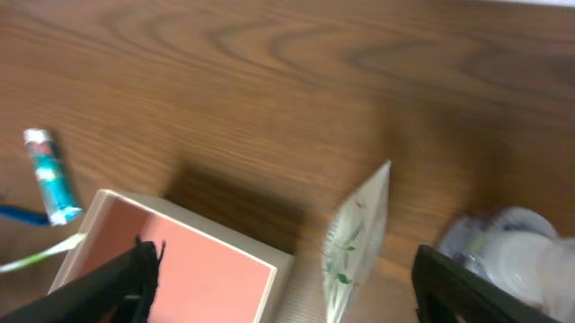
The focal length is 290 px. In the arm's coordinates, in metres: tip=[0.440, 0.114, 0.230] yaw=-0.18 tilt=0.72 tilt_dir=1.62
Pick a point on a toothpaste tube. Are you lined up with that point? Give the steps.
Toothpaste tube: at (60, 202)
Where the gripper would land if lowered straight down: (327, 247)
Error right in the picture ≈ -0.353 m
Error up in the picture ≈ 0.053 m
Picture right, in the arm's axes = (cos(yaw), sin(yaw)) = (cos(-0.18), sin(-0.18)) = (0.984, -0.179)
Picture up, in the arm's axes = (-sin(yaw), cos(yaw)) = (0.179, 0.984)
Move = error right × picture right + error up × picture up = -0.353 × (0.984, -0.179) + 0.053 × (0.179, 0.984) = (-0.338, 0.115) m
New position = tip + move = (0.440, 0.114) + (-0.338, 0.115) = (0.102, 0.229) m
Length of the move = √((-0.338)² + 0.115²) = 0.357 m
Lined up (within 0.02 m)? 0.357 ≥ 0.02, so no
